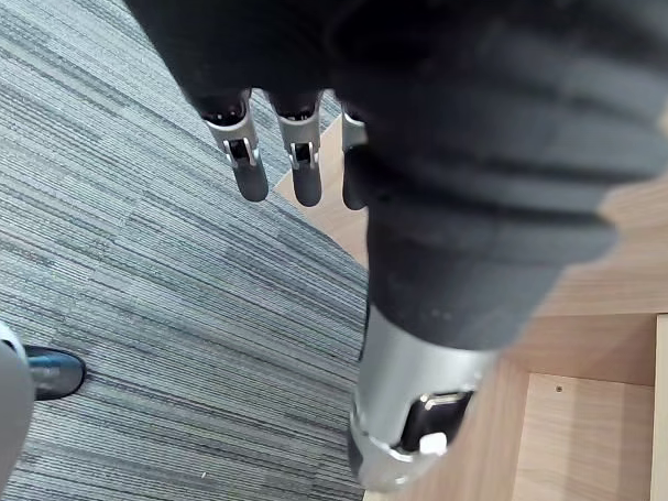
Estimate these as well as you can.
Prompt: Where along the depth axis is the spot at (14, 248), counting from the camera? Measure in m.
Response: About 0.460 m from the camera.

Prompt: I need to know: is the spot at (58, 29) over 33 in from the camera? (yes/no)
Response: No

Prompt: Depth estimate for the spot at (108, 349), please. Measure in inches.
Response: Somewhere near 19.1 in.

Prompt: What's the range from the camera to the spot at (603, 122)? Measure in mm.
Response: Its depth is about 32 mm.

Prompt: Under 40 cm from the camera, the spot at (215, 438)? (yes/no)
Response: No

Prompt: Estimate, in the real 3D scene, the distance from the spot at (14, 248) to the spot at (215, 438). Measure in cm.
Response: I get 39.2 cm.

